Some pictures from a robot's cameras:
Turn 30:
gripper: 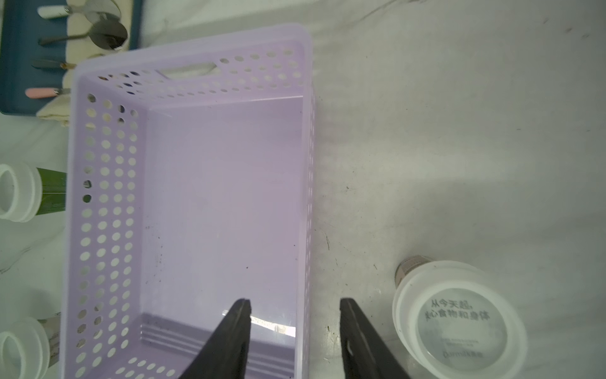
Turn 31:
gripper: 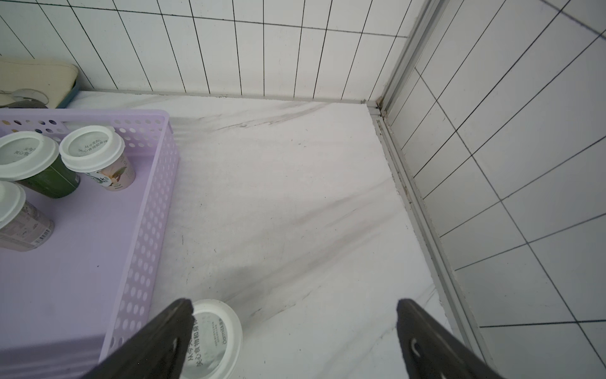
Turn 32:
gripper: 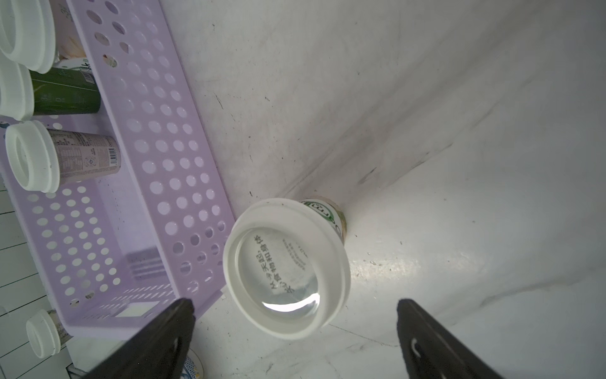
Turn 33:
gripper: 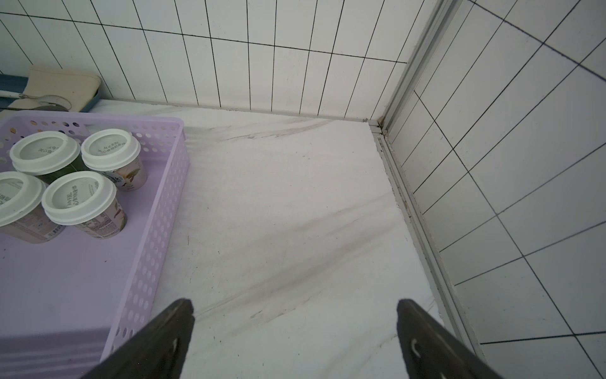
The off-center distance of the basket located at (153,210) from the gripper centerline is 17.7 cm to the left.
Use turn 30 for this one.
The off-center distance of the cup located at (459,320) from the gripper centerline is 10.8 cm to the right.
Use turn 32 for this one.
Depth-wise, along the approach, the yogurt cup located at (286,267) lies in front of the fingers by 2.4 cm.
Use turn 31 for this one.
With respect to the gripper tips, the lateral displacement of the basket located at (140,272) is 18.1 cm to the left.
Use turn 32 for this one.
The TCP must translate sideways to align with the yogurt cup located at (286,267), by 0.6 cm to the left.
